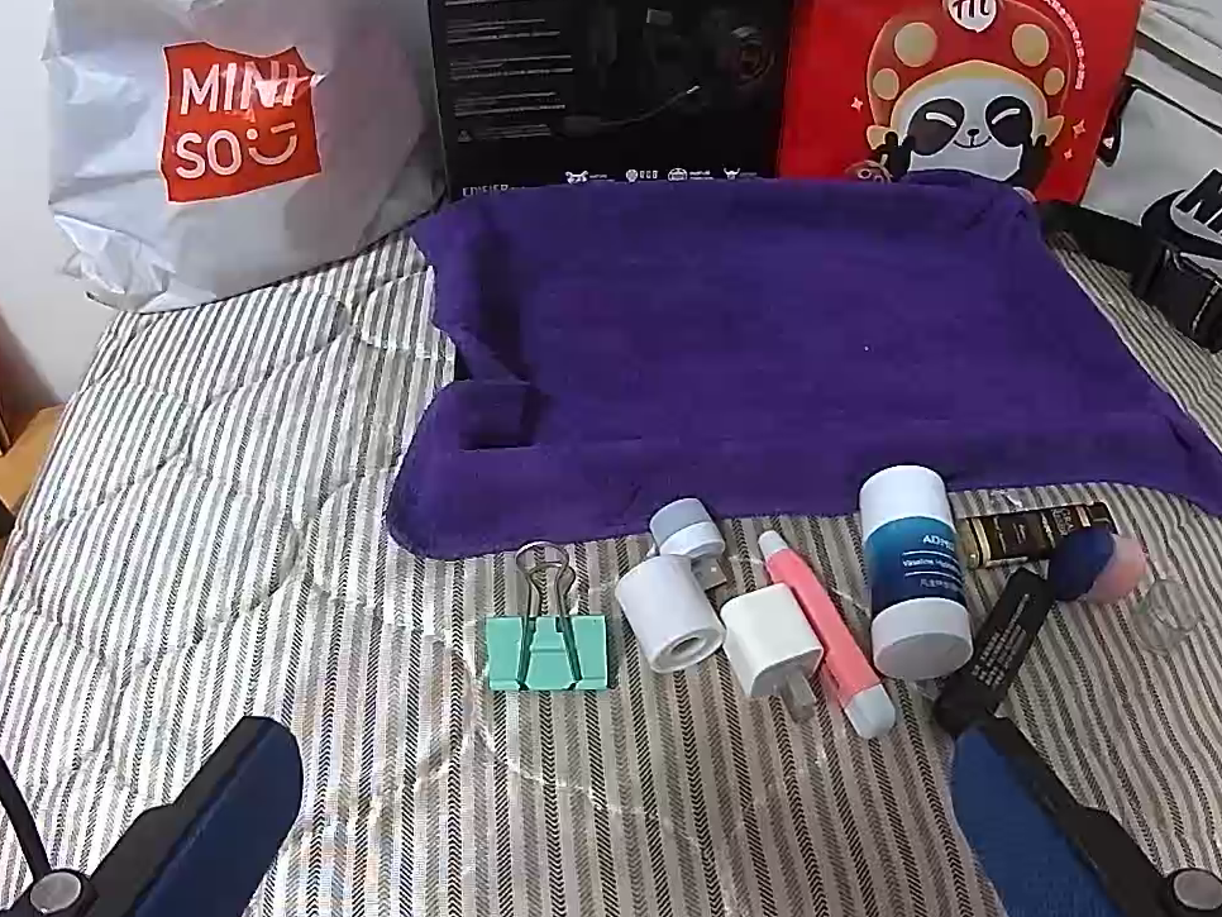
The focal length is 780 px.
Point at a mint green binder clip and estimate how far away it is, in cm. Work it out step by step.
Position in the image: (547, 648)
Endpoints: (485, 620), (599, 615)
Span in the image = √((599 − 485)² + (620 − 615)²) = 114 px
Actual span ≈ 4.1 cm
Depth = focal length × actual span / span in the image = 780 × 4.1 / 114 = 28.1 cm
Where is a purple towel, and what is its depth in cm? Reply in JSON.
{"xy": [736, 345], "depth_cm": 37.2}
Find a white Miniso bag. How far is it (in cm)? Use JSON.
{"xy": [237, 110], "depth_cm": 31.3}
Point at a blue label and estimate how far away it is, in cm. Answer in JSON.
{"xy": [911, 557], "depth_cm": 25.9}
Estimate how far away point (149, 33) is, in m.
0.280
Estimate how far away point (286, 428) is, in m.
0.345
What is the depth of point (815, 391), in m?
0.352
